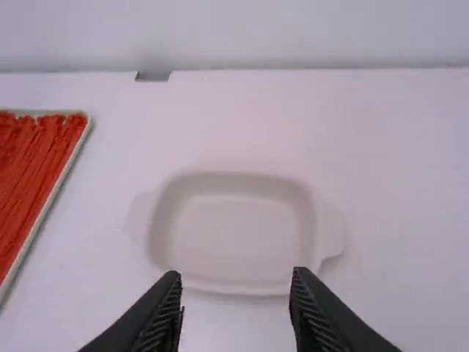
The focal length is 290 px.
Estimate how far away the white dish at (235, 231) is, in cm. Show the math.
Real size ≈ 21.5 cm
Opposite edges: (152, 227), (343, 240)
Apparent size = sqrt((343 - 152)^2 + (240 - 227)^2) = 191 px
Depth = focal length * real size / apparent size = 290 * 21.5 / 191 = 32.6 cm
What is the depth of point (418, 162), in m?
0.386
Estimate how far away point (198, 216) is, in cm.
36.3
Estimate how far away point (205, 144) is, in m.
0.433
